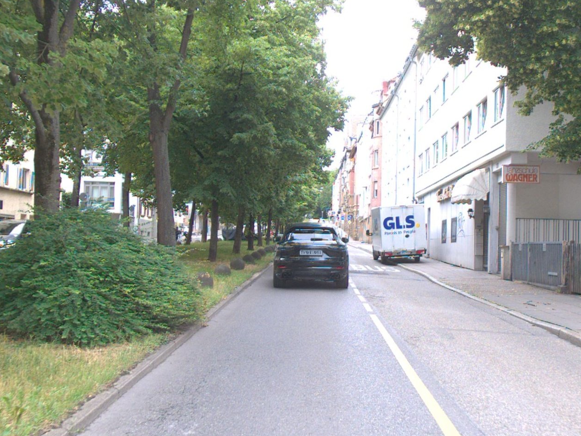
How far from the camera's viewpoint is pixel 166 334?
31.5 feet

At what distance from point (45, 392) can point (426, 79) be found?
40230mm

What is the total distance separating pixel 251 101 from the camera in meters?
24.3

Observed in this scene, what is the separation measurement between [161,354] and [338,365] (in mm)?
1990

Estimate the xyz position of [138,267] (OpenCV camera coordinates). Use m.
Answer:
(-1.84, 0.58, 9.18)

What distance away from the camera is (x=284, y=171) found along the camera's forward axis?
98.8 ft

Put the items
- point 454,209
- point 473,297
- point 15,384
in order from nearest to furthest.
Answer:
point 15,384
point 473,297
point 454,209

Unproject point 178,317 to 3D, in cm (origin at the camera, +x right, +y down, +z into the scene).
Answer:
(-143, 121, 964)

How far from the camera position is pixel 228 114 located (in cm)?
2401

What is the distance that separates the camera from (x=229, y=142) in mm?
24420

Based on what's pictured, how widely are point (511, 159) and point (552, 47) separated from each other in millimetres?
8728

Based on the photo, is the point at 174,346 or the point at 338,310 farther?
the point at 338,310

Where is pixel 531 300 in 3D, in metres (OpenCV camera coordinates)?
(5.91, 1.92, 17.95)

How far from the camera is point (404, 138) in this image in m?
57.8

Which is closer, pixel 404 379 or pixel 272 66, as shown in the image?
pixel 404 379

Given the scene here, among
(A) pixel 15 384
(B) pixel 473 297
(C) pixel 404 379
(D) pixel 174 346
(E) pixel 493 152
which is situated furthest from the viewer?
(E) pixel 493 152

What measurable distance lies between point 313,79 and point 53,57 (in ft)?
68.9

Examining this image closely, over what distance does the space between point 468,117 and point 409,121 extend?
933 inches

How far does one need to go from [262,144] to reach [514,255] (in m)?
9.26

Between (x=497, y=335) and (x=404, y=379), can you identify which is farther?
(x=497, y=335)

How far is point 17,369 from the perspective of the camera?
6.89m

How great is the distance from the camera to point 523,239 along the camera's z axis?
25.4 metres

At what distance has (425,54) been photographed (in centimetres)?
1812
